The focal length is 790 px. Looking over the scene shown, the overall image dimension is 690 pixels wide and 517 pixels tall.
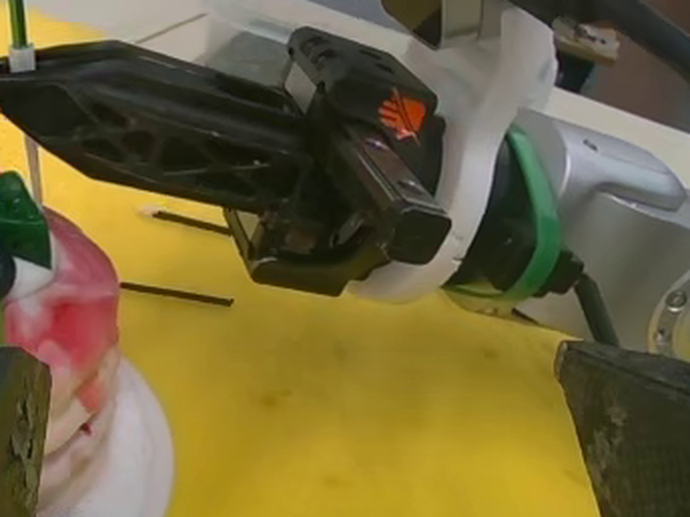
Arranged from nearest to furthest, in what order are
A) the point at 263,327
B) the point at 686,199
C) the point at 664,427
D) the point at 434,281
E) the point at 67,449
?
1. the point at 664,427
2. the point at 67,449
3. the point at 434,281
4. the point at 686,199
5. the point at 263,327

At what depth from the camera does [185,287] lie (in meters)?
0.301

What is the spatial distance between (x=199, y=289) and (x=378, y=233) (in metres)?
0.153

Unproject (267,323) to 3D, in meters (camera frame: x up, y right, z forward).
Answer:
(-0.025, -0.029, 0.297)

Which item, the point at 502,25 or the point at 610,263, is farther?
the point at 610,263

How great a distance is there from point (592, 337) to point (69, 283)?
0.157 m

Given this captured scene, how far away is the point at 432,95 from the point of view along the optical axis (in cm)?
19.8

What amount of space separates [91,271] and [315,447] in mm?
103

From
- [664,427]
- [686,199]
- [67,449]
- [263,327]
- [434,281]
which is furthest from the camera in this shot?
[263,327]

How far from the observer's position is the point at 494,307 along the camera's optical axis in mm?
229

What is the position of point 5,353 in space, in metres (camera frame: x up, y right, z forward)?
(-0.011, -0.038, 0.085)

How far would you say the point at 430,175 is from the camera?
0.200 m

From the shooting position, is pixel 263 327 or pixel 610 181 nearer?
pixel 610 181

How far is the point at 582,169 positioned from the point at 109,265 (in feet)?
0.423

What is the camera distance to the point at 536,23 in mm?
186

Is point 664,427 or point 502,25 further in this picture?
point 502,25

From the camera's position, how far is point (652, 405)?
3.37 inches

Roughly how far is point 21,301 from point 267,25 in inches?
12.71

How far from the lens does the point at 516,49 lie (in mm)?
188

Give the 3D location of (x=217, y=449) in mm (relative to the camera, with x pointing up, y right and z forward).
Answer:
(-60, -40, 242)

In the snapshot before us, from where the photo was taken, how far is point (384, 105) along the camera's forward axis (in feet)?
0.629

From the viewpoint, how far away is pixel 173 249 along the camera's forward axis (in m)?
0.319

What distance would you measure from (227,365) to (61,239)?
0.098 metres
